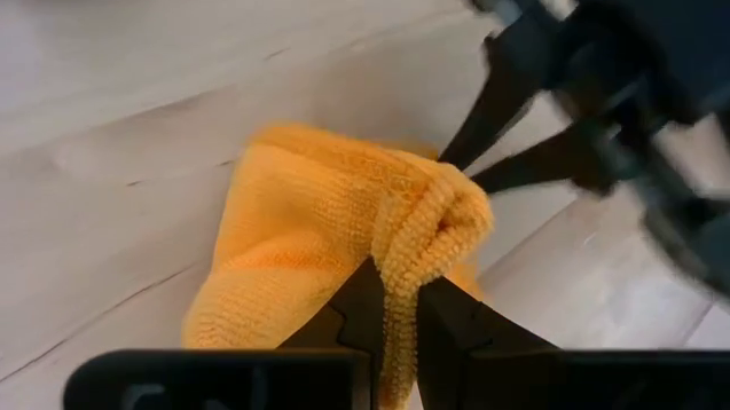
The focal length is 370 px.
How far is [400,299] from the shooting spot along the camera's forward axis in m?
0.09

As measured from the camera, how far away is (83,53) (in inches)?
5.60

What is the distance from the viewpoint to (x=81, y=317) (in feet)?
0.43

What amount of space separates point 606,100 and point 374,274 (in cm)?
11.0

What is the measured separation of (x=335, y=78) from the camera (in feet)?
0.61

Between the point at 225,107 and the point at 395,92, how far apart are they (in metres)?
0.09

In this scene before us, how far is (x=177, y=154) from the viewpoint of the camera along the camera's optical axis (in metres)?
0.15

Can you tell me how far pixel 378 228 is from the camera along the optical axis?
10.1 centimetres

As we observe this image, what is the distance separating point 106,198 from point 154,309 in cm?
4.6

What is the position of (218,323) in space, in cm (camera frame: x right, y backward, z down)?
(-4.6, -11.5, 3.7)

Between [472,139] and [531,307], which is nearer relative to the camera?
[472,139]

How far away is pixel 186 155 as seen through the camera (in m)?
0.15

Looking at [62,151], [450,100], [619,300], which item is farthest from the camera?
[619,300]

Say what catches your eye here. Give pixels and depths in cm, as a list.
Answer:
- orange towel [424, 222]: 9.3 cm

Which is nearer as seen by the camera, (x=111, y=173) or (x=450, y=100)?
(x=111, y=173)

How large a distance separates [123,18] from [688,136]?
40.3 cm

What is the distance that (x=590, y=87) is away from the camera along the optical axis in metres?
0.14

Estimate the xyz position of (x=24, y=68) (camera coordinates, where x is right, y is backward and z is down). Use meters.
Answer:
(-0.124, -0.134, -0.050)
